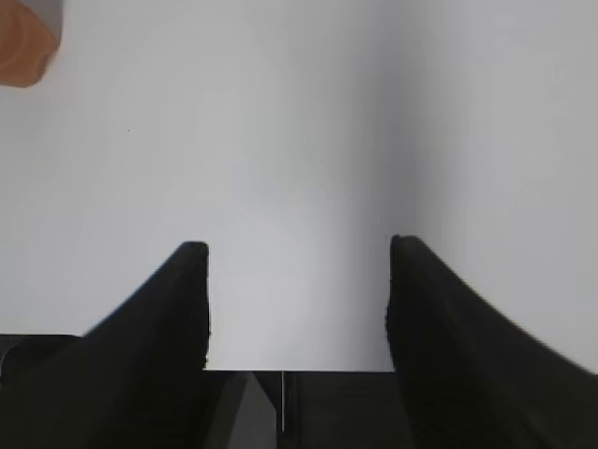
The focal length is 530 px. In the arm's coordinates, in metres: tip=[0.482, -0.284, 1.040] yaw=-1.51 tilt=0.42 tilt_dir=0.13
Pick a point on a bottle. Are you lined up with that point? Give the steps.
Bottle: at (1, 33)
Where the gripper would land: (304, 204)
Offset right in the image ≈ -0.182 m
Offset up in the image ≈ 0.107 m
Image right, in the arm's axes = (cos(yaw), sin(yaw)) = (cos(-1.51), sin(-1.51)) = (0.061, -0.998)
Image up, in the arm's axes = (-sin(yaw), cos(yaw)) = (0.998, 0.061)
Move = offset right × image right + offset up × image up = -0.182 × (0.061, -0.998) + 0.107 × (0.998, 0.061) = (0.096, 0.188) m
Target = tip + move = (0.482, -0.284) + (0.096, 0.188) = (0.578, -0.096) m
Distance to move = √(0.096² + 0.188²) = 0.211 m
Lined up (within 0.02 m)? 0.211 ≥ 0.02, so no
